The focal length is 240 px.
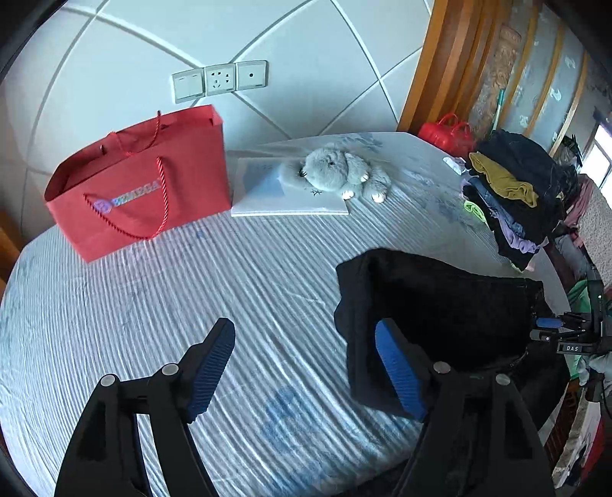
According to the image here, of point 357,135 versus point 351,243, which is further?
point 357,135

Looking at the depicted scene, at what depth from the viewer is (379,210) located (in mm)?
389

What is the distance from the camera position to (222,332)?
0.096 metres

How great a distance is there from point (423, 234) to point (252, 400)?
0.359 m

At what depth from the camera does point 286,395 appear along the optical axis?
213mm

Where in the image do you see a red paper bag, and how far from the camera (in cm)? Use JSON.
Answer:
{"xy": [141, 187], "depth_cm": 23.9}

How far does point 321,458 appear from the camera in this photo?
17.5 centimetres

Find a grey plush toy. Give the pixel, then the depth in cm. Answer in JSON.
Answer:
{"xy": [340, 172], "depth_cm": 37.4}

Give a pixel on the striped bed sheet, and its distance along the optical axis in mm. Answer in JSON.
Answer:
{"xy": [191, 290], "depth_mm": 269}

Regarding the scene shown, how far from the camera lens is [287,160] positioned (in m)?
0.407

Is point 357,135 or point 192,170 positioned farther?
point 357,135

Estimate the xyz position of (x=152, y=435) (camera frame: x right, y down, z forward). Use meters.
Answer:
(-0.162, 0.189, 0.160)

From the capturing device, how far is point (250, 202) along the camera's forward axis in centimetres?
36.5

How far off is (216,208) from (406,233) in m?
0.308

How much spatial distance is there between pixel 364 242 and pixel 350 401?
0.726 feet

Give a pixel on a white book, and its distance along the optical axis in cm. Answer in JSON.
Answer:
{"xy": [291, 191], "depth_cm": 39.0}

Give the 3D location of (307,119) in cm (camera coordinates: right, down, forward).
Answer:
(1.6, -48.1, 70.5)

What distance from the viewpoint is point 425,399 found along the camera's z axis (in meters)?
0.061

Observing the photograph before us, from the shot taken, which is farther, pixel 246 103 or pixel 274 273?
pixel 246 103

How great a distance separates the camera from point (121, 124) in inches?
15.53

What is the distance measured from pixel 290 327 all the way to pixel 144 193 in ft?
0.825
